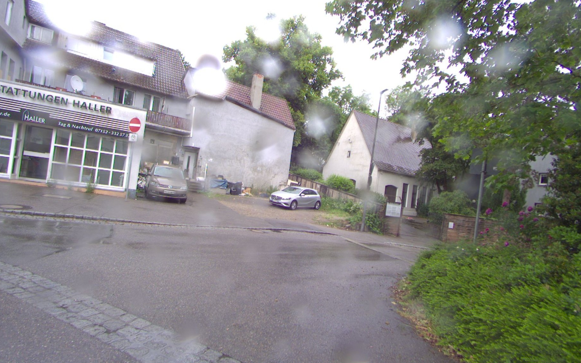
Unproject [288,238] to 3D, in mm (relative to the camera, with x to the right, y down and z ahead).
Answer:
(-64, 1916, 10923)

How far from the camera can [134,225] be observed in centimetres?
845

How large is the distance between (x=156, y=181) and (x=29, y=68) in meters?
13.4

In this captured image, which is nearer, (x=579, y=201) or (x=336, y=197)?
(x=579, y=201)

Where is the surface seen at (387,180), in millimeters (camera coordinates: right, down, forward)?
(9503, -56, 30952)

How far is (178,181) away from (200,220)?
4.59 m

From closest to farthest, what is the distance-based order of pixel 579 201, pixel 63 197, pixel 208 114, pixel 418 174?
pixel 579 201, pixel 63 197, pixel 208 114, pixel 418 174

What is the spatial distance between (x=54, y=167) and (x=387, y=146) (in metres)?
29.3

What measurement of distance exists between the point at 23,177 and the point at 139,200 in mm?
4515

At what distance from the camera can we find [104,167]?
13.7m

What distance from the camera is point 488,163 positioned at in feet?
19.6

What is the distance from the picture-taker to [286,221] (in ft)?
52.5

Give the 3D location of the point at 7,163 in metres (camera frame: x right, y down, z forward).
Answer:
(-11.14, -0.66, 12.33)

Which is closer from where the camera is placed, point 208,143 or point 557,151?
point 557,151

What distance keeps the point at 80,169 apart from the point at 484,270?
1469 centimetres

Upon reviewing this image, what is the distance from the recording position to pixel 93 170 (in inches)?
524

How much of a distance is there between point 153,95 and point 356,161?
20137 millimetres

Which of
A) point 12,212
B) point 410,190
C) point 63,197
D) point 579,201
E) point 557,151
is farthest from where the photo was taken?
point 410,190

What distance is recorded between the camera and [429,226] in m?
23.0

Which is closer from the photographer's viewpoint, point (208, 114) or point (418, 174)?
point (208, 114)

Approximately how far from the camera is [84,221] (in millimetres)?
7837

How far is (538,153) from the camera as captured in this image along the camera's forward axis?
17.6 ft

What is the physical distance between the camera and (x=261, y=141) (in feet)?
90.0
